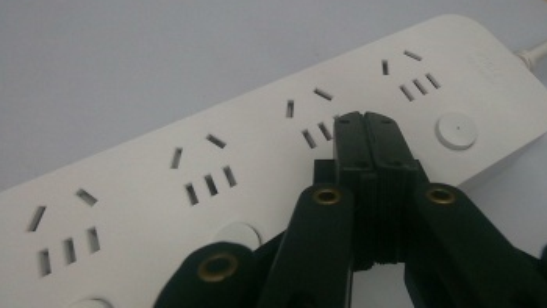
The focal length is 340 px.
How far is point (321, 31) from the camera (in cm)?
18.4
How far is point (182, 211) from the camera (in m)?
0.10
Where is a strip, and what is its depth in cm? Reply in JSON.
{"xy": [227, 169], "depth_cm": 11.2}
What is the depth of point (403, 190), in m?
0.07
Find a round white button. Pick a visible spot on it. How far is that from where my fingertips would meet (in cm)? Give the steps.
Where the fingertips would meet: pixel (351, 146), depth ~ 11.2 cm
Round white button: pixel (457, 128), depth ~ 11.9 cm
Ahead = object depth - fingertip depth = 11.9 - 11.2 = 0.7 cm
Right of the fingertips ~ 3.8 cm
Down from the fingertips ~ -0.6 cm
Straight-line distance = sqrt(ahead**2 + right**2 + down**2) = sqrt(0.7**2 + 3.8**2 + (-0.6)**2) = 3.9 cm
